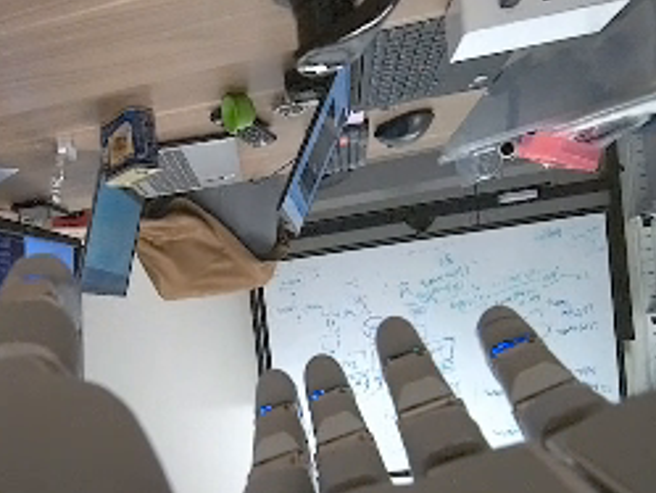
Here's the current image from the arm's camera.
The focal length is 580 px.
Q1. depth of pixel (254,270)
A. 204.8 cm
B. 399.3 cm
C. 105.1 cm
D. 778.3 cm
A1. A.

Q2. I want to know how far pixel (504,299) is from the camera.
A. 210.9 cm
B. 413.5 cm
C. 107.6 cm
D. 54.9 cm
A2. A.

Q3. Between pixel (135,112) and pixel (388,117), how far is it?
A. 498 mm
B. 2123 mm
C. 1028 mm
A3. A.

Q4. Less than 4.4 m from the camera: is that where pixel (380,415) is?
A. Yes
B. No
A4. A.

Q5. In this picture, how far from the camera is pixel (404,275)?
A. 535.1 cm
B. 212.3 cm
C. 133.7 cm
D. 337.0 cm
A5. B.

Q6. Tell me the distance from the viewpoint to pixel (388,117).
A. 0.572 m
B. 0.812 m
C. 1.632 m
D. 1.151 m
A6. D.

